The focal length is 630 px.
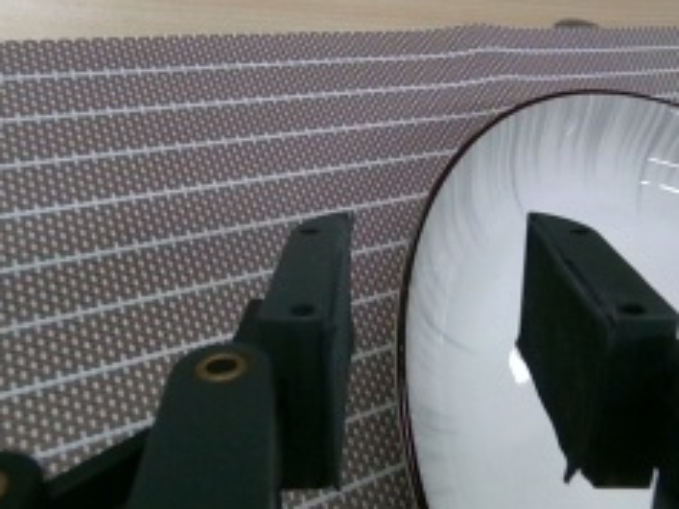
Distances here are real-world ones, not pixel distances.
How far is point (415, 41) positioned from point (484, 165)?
0.258 feet

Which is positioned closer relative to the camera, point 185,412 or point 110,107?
point 185,412

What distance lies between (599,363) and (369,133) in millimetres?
130

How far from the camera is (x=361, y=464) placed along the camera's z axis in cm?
14.0

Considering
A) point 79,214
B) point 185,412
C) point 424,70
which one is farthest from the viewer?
point 424,70

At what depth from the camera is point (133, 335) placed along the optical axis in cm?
13.9

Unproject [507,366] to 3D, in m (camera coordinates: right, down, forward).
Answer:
(0.043, 0.029, 0.158)

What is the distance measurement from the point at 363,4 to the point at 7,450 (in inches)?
6.72

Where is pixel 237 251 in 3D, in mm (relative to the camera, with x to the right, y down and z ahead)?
(-25, -1, 156)

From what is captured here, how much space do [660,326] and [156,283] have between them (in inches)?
4.35

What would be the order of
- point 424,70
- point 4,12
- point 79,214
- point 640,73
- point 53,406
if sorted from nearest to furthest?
1. point 53,406
2. point 79,214
3. point 4,12
4. point 424,70
5. point 640,73

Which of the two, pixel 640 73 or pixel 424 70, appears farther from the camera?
pixel 640 73

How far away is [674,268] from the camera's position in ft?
0.61

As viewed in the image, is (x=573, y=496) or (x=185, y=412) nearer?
(x=185, y=412)

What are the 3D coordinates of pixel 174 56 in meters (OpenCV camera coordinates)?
(-0.047, -0.057, 0.180)

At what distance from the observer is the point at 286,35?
0.20m

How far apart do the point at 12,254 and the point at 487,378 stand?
112 mm

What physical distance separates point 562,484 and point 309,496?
0.203 ft

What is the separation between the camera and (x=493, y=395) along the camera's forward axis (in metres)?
0.15

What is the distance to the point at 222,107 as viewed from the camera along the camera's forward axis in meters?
0.18

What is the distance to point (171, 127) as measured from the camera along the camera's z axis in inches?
6.61

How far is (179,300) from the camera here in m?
0.15

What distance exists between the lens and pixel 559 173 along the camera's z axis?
0.561ft
